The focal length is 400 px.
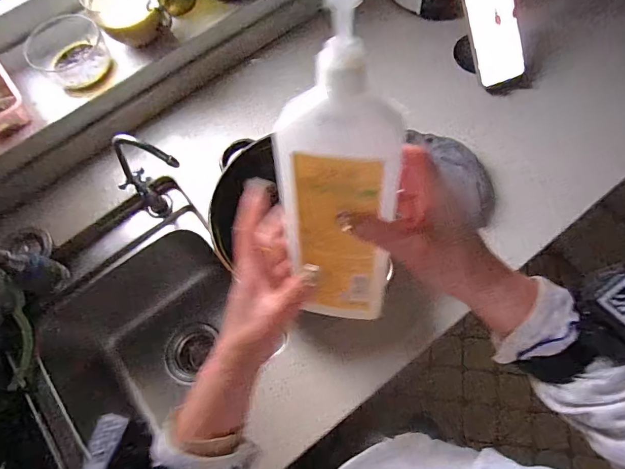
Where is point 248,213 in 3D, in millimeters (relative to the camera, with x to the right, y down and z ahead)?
(-53, -16, 344)

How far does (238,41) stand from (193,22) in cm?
8.7

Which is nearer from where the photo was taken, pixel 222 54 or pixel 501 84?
pixel 501 84

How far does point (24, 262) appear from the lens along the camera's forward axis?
0.438 meters

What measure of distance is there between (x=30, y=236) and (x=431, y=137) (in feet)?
2.120

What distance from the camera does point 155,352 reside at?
2.451ft

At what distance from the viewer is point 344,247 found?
311mm

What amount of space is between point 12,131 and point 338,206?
0.623 metres

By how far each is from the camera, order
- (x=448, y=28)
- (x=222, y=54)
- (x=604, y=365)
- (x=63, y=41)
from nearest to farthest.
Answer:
(x=604, y=365)
(x=63, y=41)
(x=448, y=28)
(x=222, y=54)

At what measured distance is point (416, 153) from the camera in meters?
0.300

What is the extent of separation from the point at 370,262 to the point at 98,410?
594 mm

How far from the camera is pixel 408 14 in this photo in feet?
2.464

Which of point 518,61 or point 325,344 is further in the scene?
point 518,61

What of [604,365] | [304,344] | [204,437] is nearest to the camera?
[604,365]

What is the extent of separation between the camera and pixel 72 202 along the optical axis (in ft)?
2.219

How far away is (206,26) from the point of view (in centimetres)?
74.6

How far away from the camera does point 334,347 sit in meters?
0.520

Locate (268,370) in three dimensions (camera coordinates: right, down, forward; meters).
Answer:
(-0.056, 0.177, 0.505)

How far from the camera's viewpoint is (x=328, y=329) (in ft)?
1.714

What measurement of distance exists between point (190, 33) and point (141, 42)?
0.297 ft

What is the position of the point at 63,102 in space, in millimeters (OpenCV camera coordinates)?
(-400, -209, 684)

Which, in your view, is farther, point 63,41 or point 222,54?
point 222,54

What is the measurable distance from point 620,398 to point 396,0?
735 mm
